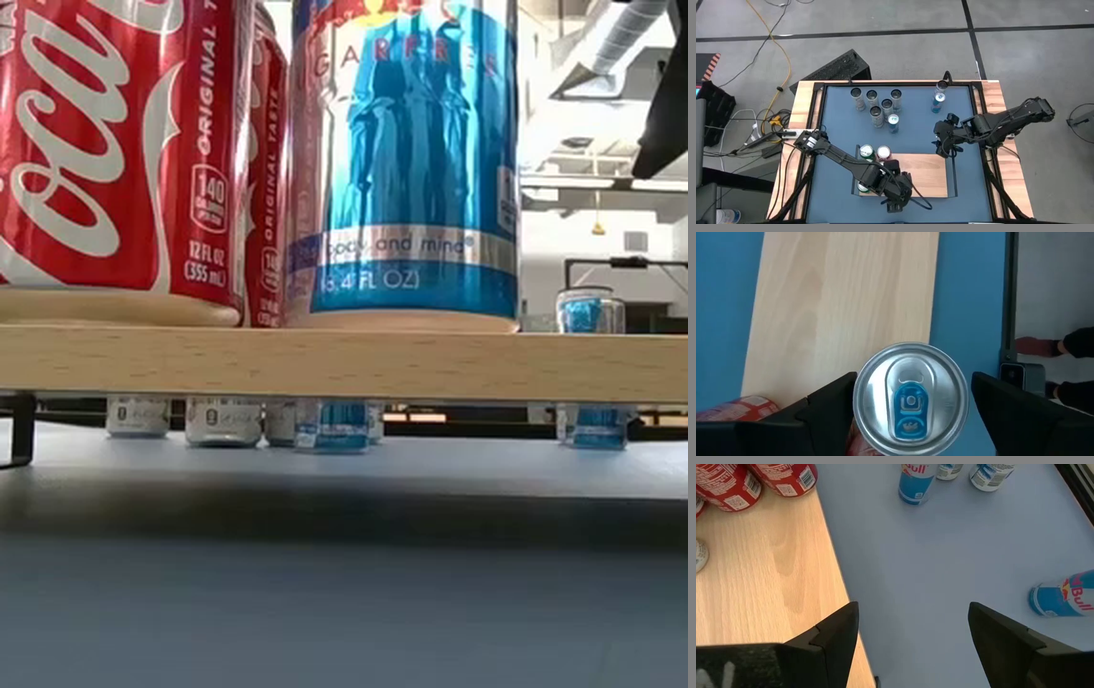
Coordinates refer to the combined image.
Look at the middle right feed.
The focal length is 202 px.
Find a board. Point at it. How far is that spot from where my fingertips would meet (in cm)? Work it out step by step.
Where the fingertips would meet: pixel (915, 380), depth ≈ 11.0 cm
Board: pixel (845, 306), depth ≈ 21.9 cm
Forward = object depth − fingertip depth = 21.9 − 11.0 = 10.9 cm
Right of the fingertips ≈ -6.6 cm
Down from the fingertips ≈ -6.2 cm
Straight-line distance = √(forward² + right² + down²) = √(10.9² + (-6.6)² + (-6.2)²) = 14.2 cm
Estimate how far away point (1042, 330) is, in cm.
109.4
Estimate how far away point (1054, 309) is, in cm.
110.6
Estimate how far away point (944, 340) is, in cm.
27.0
